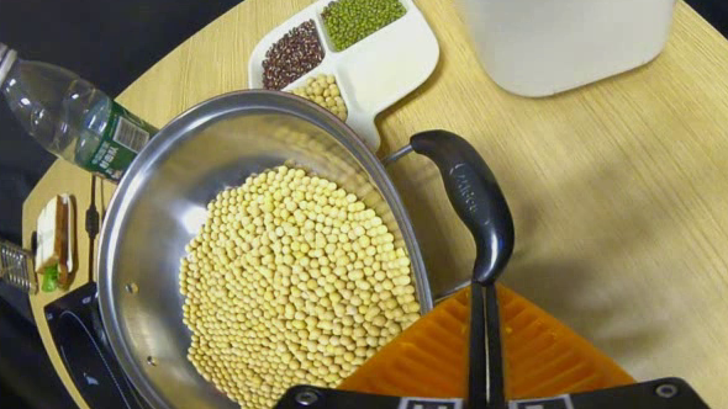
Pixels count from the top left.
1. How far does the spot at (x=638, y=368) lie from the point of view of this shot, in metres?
0.159 metres
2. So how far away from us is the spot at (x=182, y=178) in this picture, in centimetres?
28.9 centimetres
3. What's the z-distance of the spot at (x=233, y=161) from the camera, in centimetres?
28.5 centimetres
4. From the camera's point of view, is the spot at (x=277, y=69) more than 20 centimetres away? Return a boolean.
true
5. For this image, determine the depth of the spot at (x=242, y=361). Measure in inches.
10.0 inches
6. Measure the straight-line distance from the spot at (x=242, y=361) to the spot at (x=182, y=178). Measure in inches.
6.1 inches
